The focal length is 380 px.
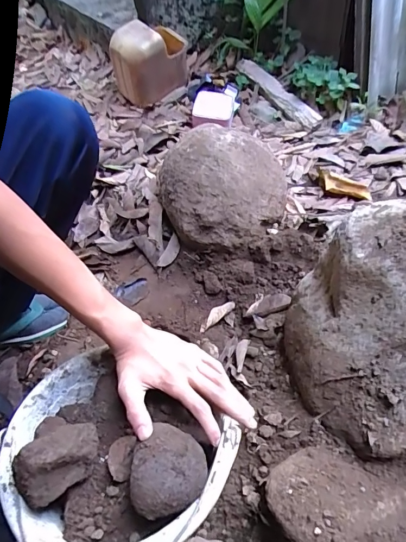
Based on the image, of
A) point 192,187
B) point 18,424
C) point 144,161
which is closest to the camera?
point 18,424

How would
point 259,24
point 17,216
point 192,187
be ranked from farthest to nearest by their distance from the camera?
point 259,24 > point 192,187 > point 17,216

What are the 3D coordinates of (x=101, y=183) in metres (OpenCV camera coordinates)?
(-0.248, -0.213, 0.928)

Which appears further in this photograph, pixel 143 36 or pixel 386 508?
pixel 143 36

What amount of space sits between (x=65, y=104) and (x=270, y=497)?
0.499 meters

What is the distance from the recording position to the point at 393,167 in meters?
0.924

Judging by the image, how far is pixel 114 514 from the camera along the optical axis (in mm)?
391

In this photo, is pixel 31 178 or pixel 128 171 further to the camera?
pixel 128 171

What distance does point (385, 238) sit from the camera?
45.4cm

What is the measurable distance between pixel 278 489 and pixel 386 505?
12.0 centimetres

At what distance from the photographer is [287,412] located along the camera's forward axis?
20.99 inches

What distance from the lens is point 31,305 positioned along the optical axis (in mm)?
674

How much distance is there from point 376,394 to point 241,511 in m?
0.231

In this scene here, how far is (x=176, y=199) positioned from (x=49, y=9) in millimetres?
1410

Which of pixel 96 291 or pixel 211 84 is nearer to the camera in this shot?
pixel 96 291

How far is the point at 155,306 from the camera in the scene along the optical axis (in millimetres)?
708

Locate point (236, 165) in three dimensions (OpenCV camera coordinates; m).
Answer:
(0.062, -0.195, 0.704)

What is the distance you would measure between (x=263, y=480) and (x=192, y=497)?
170 millimetres

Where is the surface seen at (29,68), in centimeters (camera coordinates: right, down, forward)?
(-63.2, -73.4, 137.6)

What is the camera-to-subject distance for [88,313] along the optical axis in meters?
0.428

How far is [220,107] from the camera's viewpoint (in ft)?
3.399

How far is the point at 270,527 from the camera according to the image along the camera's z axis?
0.467 meters

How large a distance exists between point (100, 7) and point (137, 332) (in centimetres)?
144.0
